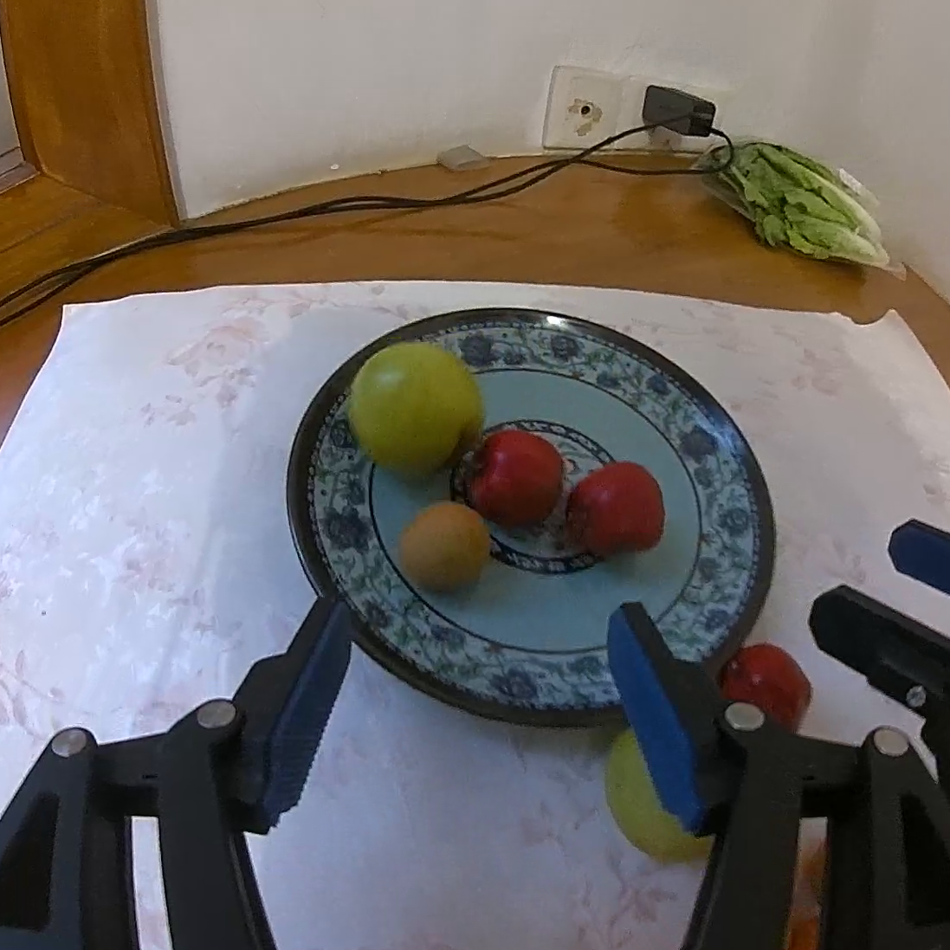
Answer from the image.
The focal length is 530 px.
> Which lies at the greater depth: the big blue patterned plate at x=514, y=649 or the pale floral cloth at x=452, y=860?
The big blue patterned plate is further away.
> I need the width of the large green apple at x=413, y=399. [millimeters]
The large green apple at x=413, y=399: about 43 mm.
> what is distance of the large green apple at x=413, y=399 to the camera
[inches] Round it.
Looks like 6 in.
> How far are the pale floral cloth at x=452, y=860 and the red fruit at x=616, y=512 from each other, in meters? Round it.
Around 0.11 m, point to point.
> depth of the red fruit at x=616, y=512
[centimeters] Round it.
It's 16 cm away.
